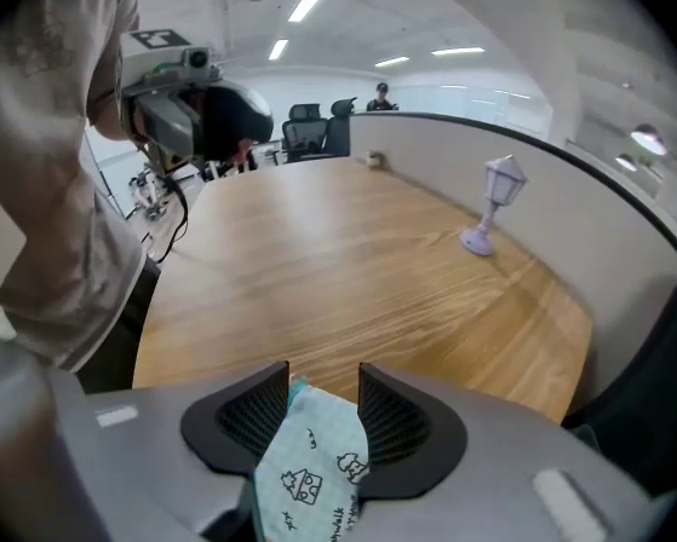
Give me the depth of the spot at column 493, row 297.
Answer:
approximately 24.9 cm
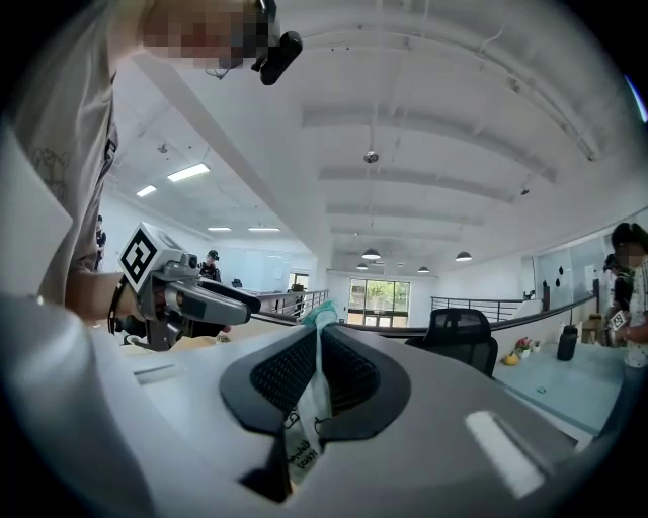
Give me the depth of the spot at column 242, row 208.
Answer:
approximately 521.3 cm
